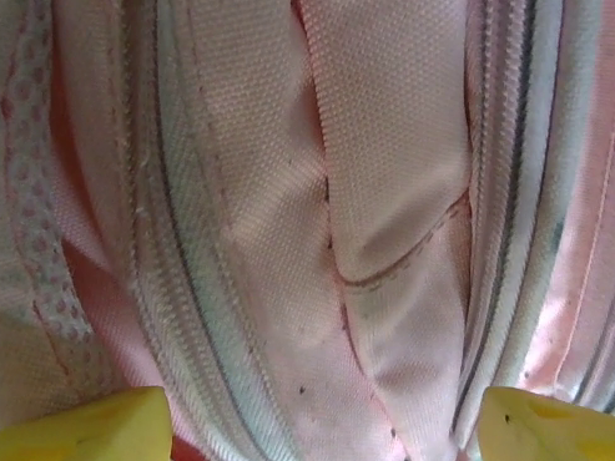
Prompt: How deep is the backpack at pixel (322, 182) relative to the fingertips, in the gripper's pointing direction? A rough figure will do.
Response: Approx. 1in.

